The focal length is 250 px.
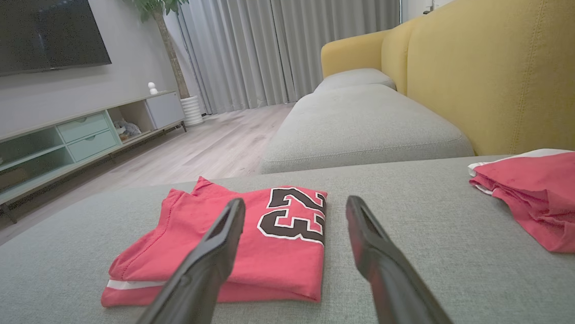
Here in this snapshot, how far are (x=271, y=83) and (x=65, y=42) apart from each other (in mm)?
2335

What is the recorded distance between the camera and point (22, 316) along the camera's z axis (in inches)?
9.70

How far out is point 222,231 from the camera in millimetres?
87

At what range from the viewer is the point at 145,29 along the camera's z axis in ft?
10.18

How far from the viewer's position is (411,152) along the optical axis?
1.950 ft

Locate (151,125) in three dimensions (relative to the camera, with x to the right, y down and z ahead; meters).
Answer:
(-1.428, -0.374, 2.694)

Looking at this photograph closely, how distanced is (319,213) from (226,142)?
2.13m

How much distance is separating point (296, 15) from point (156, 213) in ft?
11.92

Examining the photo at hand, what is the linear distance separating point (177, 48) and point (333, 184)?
3.98m

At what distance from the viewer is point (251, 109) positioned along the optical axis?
392.9 centimetres

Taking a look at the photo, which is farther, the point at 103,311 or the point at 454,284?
the point at 103,311

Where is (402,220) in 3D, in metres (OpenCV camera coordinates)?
(0.126, 0.064, 0.269)

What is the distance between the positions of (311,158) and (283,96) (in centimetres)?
335.2

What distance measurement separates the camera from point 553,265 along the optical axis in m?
0.18

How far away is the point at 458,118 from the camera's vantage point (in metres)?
0.72

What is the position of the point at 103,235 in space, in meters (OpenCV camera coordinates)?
(-0.274, 0.109, 0.367)

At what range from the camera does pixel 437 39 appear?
2.982ft

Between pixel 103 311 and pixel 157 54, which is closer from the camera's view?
pixel 103 311

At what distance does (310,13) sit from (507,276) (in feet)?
12.36

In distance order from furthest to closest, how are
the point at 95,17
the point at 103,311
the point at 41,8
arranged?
the point at 95,17
the point at 41,8
the point at 103,311

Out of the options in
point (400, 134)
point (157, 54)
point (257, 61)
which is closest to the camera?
point (400, 134)

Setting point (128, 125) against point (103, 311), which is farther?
point (128, 125)

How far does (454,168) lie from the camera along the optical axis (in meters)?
0.37
